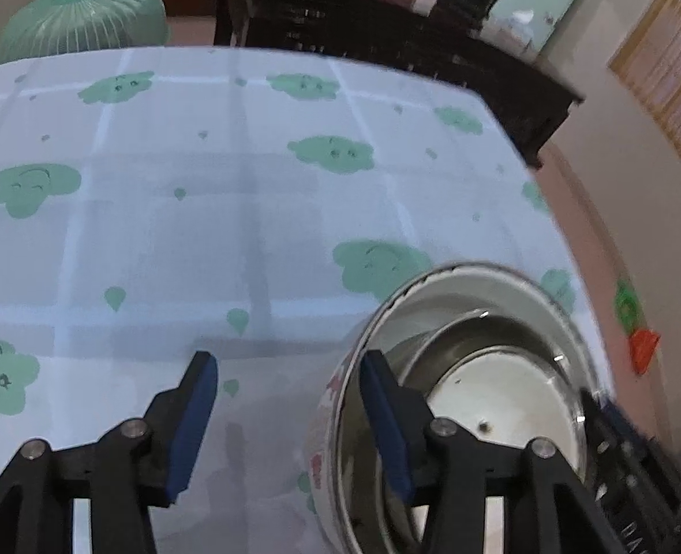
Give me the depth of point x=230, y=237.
18.9cm

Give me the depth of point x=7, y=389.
10.6cm

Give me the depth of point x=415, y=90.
34.9cm

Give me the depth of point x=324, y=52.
53.7cm

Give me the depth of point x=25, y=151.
16.0cm

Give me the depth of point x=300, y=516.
13.8cm

